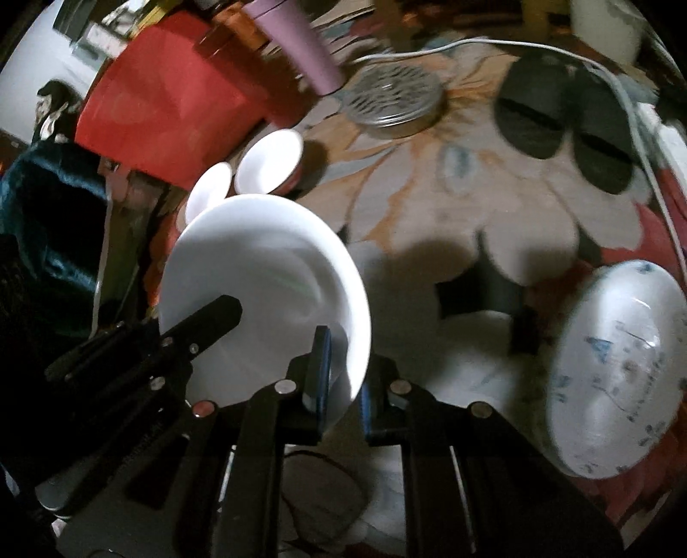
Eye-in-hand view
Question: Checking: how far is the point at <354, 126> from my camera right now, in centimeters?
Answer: Roughly 33.6 cm from the viewpoint.

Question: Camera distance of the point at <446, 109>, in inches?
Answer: Approximately 11.0 in.

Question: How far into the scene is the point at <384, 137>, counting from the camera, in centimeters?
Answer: Roughly 30.4 cm.

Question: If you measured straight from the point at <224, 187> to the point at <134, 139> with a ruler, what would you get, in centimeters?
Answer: Around 19.9 cm.

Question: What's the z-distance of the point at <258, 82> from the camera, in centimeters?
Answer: Around 30.3 cm.

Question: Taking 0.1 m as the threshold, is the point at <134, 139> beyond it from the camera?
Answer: yes

